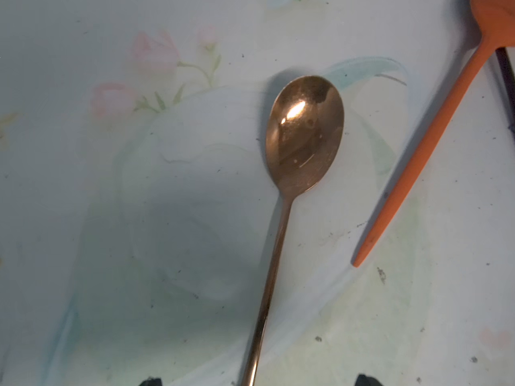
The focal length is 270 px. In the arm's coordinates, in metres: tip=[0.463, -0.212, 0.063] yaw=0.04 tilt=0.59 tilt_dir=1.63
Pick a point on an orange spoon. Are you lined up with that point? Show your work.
Orange spoon: pixel (503, 9)
Where the gripper would land: (262, 335)
Offset right in the image ≈ 0.133 m
Offset up in the image ≈ 0.165 m
Image right, in the arm's axes = (cos(yaw), sin(yaw)) = (cos(0.04), sin(0.04)) = (0.999, 0.040)
Image up, in the arm's axes = (-sin(yaw), cos(yaw)) = (-0.040, 0.999)
Move = offset right × image right + offset up × image up = 0.133 × (0.999, 0.040) + 0.165 × (-0.040, 0.999) = (0.126, 0.170) m
Goal = tip + move = (0.463, -0.212) + (0.126, 0.170) = (0.589, -0.042) m
Length of the move = √(0.126² + 0.170²) = 0.212 m
Lined up (within 0.02 m)? 0.212 ≥ 0.02, so no
